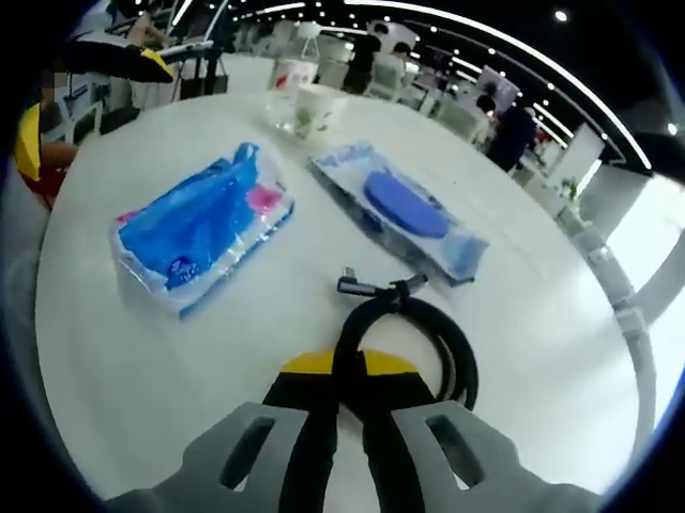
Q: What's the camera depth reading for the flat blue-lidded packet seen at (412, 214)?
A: 225 millimeters
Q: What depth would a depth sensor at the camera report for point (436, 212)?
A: 252 millimeters
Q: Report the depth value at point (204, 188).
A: 127 millimeters
